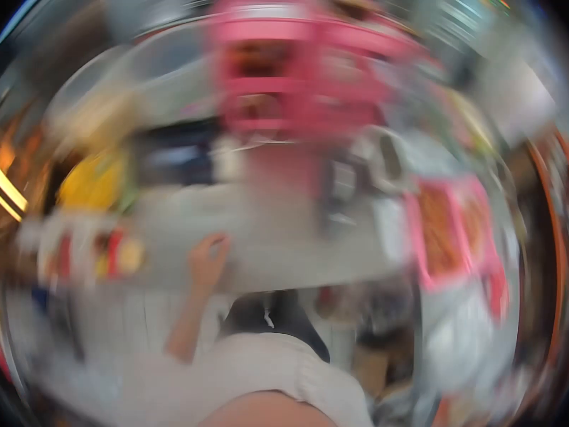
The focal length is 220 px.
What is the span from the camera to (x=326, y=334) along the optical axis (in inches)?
45.09

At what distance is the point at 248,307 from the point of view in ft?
3.727

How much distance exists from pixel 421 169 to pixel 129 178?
2.546ft

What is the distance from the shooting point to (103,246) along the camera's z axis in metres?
0.397

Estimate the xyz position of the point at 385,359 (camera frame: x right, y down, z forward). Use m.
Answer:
(0.461, 0.651, 0.749)

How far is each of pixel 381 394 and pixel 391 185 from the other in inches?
38.58

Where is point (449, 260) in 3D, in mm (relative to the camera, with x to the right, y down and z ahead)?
(451, 123, 462)

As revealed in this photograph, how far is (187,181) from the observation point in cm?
51.1

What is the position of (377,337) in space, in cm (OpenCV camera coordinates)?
(43.5, 57.1, 83.1)

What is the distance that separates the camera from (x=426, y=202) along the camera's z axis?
0.490m

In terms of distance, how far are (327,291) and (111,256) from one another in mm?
684

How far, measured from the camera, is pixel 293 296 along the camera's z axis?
1190 millimetres

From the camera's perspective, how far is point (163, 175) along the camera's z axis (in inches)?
19.57

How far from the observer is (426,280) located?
0.446 m

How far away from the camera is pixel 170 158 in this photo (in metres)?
0.504
